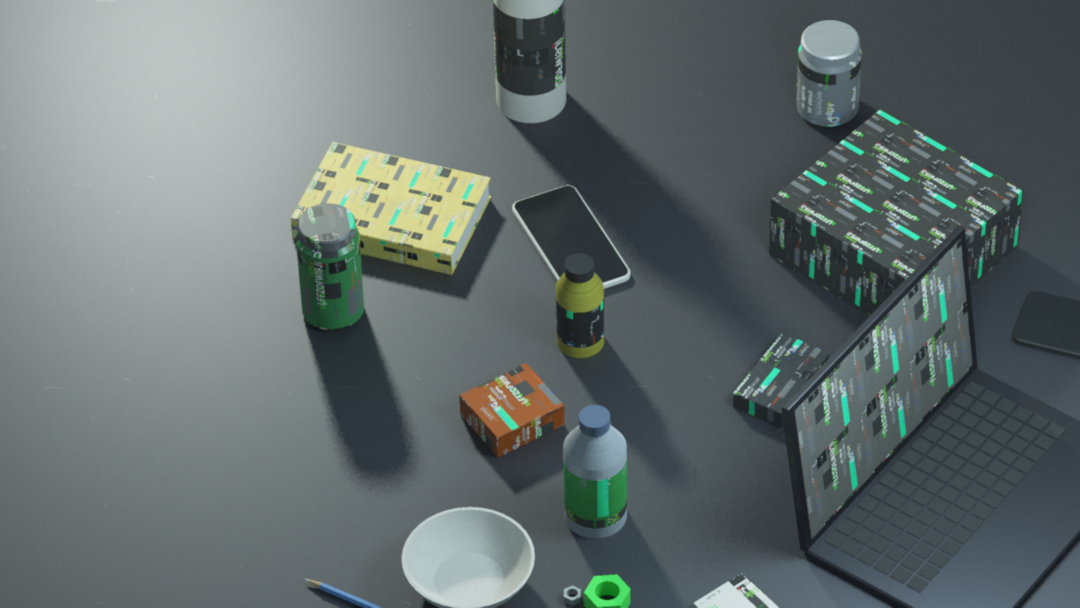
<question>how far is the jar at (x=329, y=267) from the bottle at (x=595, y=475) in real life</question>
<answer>roughly 1.3ft</answer>
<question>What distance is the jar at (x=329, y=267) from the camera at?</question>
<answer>roughly 13.1ft</answer>
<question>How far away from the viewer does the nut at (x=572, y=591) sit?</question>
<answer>roughly 12.5ft</answer>
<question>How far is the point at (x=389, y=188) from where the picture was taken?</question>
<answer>roughly 13.7ft</answer>
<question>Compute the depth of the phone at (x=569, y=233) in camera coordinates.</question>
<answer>roughly 13.6ft</answer>
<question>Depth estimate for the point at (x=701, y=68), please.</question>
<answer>roughly 14.2ft</answer>
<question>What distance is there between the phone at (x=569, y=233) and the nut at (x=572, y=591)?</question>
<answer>roughly 1.6ft</answer>
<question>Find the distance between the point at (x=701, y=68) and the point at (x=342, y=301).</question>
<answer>roughly 1.8ft</answer>
